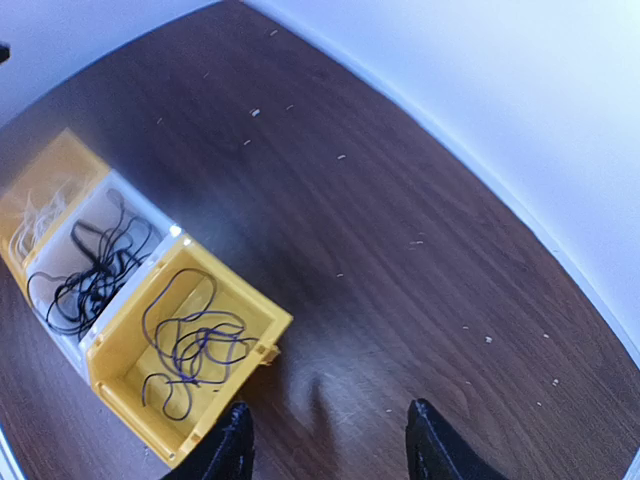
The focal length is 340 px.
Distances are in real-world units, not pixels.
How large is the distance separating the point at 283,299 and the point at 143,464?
9.17 inches

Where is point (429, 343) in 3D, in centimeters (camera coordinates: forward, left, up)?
(33.2, -10.9, -11.0)

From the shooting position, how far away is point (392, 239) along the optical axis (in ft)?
1.242

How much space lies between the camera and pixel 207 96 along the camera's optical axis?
1.496ft

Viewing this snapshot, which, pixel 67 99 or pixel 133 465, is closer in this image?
pixel 133 465

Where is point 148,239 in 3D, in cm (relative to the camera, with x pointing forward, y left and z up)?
(34.7, 19.8, -0.2)

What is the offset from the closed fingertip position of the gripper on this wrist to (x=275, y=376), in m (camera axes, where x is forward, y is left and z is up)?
(0.216, 0.049, -0.079)

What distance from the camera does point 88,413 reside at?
0.267 metres

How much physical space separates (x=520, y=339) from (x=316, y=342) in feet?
0.774

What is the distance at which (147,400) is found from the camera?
28.1 cm

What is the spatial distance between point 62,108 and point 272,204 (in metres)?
0.444

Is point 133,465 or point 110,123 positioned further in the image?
point 110,123

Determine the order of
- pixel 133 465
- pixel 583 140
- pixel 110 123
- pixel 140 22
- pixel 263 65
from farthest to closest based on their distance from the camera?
1. pixel 140 22
2. pixel 263 65
3. pixel 110 123
4. pixel 583 140
5. pixel 133 465

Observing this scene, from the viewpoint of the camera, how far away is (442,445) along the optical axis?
6.9cm

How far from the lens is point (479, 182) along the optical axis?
16.76 inches

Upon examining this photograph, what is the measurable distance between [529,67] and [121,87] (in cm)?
59.8

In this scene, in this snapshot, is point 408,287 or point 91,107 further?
point 91,107

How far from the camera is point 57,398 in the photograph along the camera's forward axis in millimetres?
267

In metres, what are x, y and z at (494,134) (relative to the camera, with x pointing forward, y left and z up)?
(0.399, -0.225, 0.137)

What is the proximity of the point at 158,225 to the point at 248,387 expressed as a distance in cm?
17.5

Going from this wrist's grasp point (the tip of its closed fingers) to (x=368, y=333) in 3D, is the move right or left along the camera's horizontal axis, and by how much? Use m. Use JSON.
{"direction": "right", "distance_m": 0.042}

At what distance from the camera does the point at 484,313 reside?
13.73 inches

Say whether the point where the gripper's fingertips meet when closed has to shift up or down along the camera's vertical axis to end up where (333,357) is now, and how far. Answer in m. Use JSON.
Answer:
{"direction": "down", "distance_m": 0.063}

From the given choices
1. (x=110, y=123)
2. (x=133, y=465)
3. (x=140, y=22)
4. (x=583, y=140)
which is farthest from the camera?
(x=140, y=22)

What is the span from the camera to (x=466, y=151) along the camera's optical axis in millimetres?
447

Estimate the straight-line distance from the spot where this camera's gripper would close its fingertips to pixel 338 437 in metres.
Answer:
0.238

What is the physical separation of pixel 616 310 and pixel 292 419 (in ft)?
1.499
